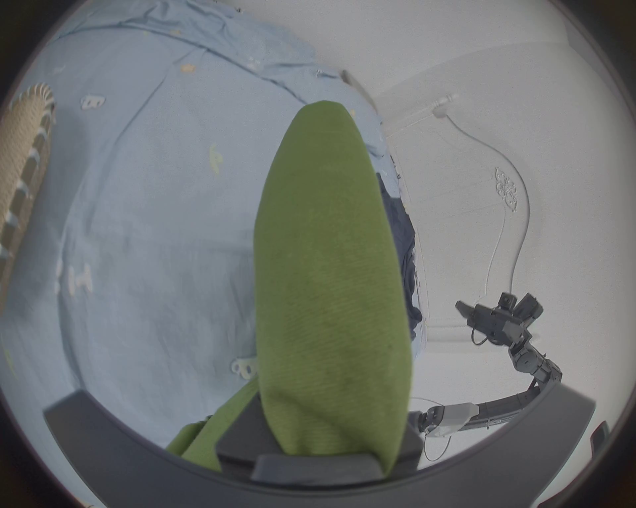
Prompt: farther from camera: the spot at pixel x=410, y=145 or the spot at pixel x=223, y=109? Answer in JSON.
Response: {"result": "spot at pixel x=410, y=145"}

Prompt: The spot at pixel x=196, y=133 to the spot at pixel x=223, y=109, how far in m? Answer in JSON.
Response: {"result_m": 0.085}

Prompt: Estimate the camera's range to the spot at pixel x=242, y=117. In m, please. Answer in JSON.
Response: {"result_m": 0.248}

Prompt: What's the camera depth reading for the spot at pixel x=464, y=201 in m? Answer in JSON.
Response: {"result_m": 0.668}

